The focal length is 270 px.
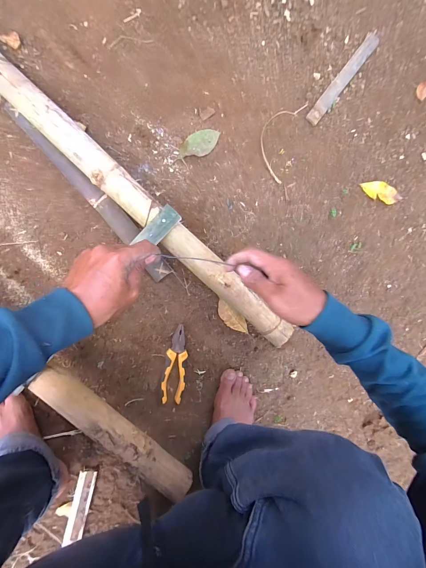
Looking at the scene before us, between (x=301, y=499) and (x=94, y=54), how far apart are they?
70.4 centimetres

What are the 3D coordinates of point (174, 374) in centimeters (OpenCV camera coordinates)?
(-7.9, 18.4, 53.9)

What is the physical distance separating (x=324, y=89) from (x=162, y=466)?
2.597 feet

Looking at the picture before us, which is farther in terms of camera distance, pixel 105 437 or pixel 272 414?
pixel 272 414

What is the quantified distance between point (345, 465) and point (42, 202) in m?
0.59

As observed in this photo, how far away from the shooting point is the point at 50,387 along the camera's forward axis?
430mm

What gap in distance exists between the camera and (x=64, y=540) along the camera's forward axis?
19.88 inches

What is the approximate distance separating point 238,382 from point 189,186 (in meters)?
0.42

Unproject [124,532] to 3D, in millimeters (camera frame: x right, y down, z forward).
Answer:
(-131, 369, 396)

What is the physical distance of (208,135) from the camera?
0.53 m

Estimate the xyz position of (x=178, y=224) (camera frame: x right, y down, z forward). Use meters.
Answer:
(-0.059, -0.104, 0.463)

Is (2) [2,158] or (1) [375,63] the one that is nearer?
(2) [2,158]

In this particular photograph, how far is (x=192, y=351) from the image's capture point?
1.788 feet

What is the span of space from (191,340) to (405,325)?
49.4cm

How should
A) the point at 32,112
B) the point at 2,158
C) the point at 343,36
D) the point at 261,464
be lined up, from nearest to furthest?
the point at 261,464
the point at 32,112
the point at 2,158
the point at 343,36

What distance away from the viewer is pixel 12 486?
0.35 metres

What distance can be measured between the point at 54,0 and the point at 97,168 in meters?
0.33

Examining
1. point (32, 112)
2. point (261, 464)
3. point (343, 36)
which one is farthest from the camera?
point (343, 36)

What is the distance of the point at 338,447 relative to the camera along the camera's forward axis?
0.23 m

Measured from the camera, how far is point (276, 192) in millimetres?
564

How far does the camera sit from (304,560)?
176 millimetres

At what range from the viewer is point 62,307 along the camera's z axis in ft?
0.88

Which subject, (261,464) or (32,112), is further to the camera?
(32,112)
